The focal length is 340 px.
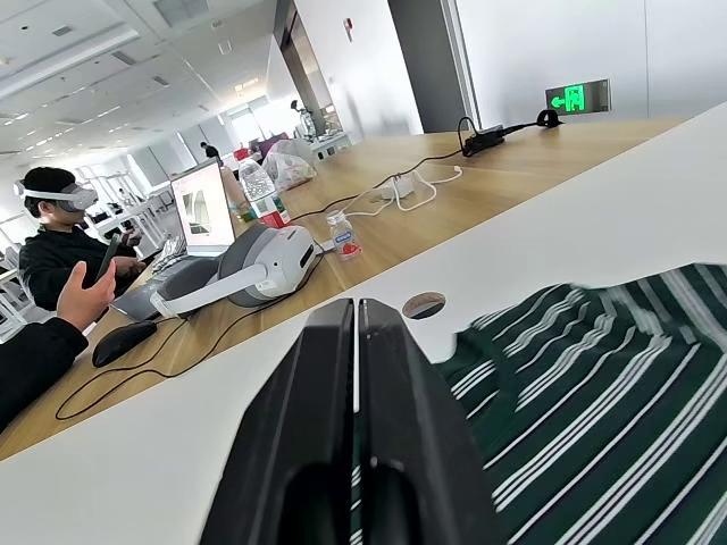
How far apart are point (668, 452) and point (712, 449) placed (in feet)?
0.067

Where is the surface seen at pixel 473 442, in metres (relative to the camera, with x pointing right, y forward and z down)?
(0.017, 0.056, 0.025)

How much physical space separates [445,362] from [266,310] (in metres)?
0.327

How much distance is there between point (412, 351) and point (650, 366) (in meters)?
0.241

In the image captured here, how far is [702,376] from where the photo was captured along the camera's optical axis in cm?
21.0

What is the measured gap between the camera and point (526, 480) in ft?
0.654

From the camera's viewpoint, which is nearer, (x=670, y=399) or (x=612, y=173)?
(x=670, y=399)

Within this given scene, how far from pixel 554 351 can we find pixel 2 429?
0.778 metres

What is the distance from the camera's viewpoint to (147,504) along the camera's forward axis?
29.0cm

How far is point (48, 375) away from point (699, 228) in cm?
93.2

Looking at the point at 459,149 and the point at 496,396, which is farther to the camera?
the point at 459,149

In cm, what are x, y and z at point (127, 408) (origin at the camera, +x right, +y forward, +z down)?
(-30.4, 44.0, 14.8)

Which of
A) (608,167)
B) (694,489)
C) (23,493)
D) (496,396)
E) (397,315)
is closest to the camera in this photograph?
(397,315)

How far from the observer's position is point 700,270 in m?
0.280

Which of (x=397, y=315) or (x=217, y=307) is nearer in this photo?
(x=397, y=315)

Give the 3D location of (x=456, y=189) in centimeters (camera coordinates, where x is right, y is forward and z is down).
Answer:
(17.8, 68.2, -20.5)

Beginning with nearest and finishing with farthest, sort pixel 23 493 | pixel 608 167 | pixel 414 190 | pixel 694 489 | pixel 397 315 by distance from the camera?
pixel 397 315, pixel 694 489, pixel 23 493, pixel 608 167, pixel 414 190

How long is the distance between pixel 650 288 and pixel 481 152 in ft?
2.119

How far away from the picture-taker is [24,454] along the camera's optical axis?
0.436m

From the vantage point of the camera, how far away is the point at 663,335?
243 millimetres

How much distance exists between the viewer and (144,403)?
432 millimetres

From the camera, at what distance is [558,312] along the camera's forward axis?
0.298 meters

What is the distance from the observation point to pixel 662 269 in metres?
0.295
